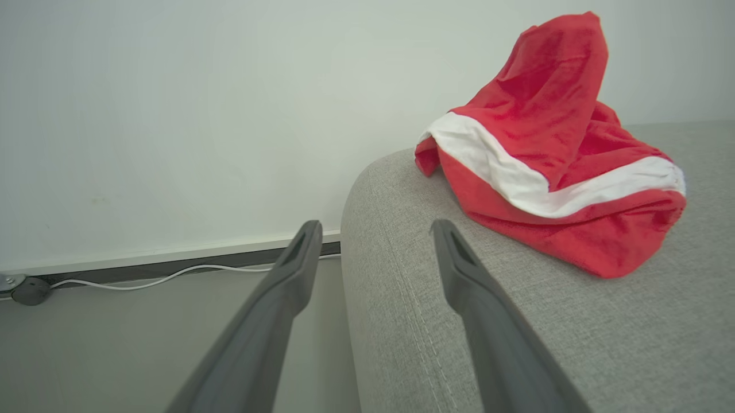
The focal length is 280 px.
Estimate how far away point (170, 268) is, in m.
0.606
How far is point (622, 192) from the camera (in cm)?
16.2
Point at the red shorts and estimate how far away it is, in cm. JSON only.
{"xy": [550, 171], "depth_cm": 17.6}
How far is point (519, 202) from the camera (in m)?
0.183
